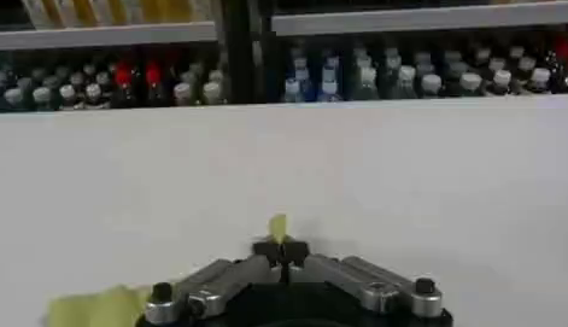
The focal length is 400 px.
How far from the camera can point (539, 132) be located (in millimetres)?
307

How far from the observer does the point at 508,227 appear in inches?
9.12

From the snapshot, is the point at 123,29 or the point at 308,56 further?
the point at 308,56

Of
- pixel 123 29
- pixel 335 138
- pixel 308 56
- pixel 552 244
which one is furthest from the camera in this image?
pixel 308 56

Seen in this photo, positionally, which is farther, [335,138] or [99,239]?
[335,138]

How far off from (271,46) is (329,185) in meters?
0.596

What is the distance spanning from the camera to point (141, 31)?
2.686ft

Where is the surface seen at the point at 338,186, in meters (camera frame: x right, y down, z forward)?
(0.036, 0.015, 0.268)

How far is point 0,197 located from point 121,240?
0.373 ft

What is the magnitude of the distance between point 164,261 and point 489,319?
0.549ft

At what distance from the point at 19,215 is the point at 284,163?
0.183 metres

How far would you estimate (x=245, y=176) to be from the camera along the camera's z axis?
0.282 m

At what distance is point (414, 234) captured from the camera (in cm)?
23.1

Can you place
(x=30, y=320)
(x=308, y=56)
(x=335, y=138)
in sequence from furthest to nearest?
(x=308, y=56), (x=335, y=138), (x=30, y=320)

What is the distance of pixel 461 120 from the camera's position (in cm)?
32.6

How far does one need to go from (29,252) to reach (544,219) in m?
0.305

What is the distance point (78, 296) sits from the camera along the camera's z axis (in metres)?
0.206

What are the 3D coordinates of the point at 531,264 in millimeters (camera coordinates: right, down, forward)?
(128, 53, 210)

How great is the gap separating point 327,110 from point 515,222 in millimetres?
172

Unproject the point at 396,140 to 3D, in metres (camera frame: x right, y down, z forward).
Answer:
(0.086, -0.017, 0.309)

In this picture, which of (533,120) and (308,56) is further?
(308,56)

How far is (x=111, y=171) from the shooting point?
294 mm

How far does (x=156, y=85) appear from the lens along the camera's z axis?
0.906m
